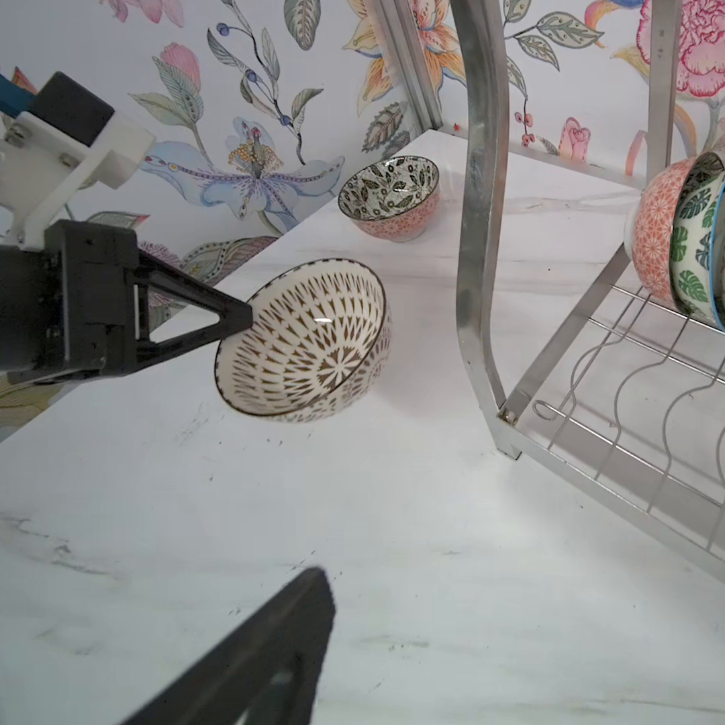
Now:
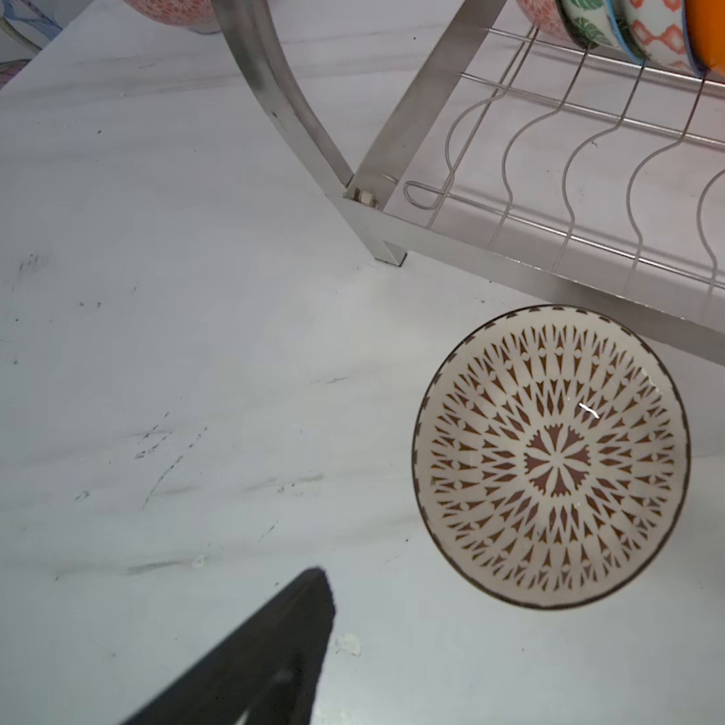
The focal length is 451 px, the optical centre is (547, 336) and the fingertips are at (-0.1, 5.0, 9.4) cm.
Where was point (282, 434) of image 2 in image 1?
[401, 594]
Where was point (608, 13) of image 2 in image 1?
[711, 305]
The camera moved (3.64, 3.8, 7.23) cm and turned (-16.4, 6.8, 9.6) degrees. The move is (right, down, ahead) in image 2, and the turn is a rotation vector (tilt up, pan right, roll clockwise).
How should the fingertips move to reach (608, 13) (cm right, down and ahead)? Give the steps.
Same point in image 1: (711, 305)
Lens distortion: small, but non-square pixels can throw off triangulation
Depth: about 23.5 cm
Right of the camera: about 3.2 cm
Down from the camera: about -15.8 cm
Offset = (right, down, depth) - fingertips = (3.2, -15.8, 23.5) - (-0.1, 5.0, 9.4) = (3.3, -20.8, 14.1) cm
Between the fingers? no
